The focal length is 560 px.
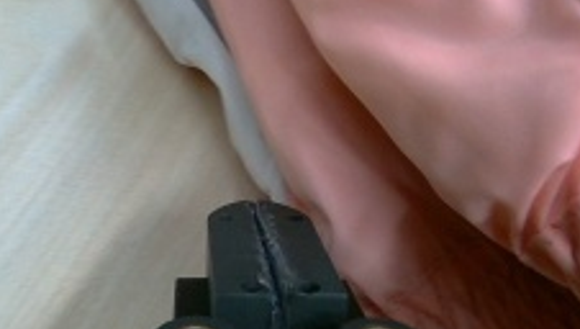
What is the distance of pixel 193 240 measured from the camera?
0.128 metres

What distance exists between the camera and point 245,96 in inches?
5.02

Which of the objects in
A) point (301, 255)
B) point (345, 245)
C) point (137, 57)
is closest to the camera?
point (301, 255)

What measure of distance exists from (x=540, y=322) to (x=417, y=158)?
0.044m

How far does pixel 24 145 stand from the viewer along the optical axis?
0.123m

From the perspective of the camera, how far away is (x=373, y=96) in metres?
0.098

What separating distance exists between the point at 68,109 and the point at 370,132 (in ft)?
0.236

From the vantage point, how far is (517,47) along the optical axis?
91 mm

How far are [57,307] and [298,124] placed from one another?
0.063m

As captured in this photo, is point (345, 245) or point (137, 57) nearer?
point (345, 245)

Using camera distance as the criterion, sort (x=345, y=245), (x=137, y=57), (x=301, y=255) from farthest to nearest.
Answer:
(x=137, y=57) → (x=345, y=245) → (x=301, y=255)

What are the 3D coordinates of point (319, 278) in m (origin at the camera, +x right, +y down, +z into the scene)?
(0.004, 0.016, 0.080)

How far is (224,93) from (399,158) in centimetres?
4.8

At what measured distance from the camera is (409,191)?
115mm

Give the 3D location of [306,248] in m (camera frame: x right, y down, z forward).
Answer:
(0.002, 0.013, 0.089)

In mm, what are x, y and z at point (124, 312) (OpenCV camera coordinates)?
(-36, 32, 115)

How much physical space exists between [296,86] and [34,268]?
0.068 meters

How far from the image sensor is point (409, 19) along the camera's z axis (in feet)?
0.314

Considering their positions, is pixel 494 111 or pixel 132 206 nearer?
pixel 494 111

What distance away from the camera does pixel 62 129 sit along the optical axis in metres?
0.128

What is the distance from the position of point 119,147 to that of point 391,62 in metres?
0.069

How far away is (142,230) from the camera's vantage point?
4.90 inches
